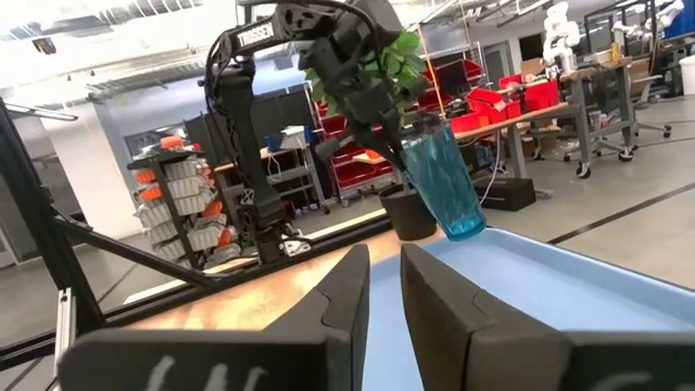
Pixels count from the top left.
Which sits in front relative to the camera, the spot at (659, 61) or the spot at (610, 113)?
The spot at (610, 113).
Now find how far the spot at (659, 61) is from the spot at (610, 113).
5.3ft.
How far does the spot at (613, 99) lie from the point of view of this shot?
9.5ft.
Estimate the distance from the camera to the spot at (269, 225).
2.4ft.
